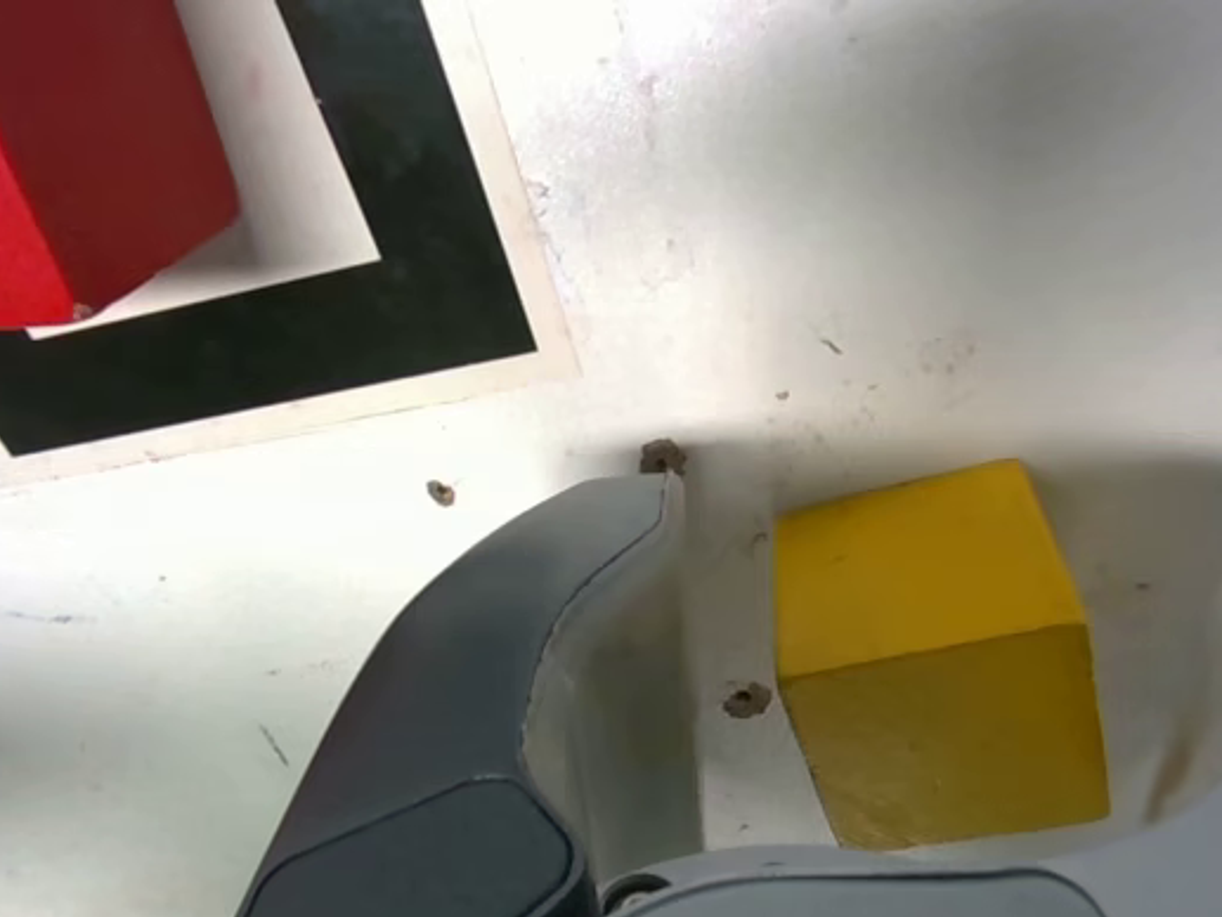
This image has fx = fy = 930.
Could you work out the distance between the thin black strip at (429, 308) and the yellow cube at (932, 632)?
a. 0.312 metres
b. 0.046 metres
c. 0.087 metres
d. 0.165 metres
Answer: c
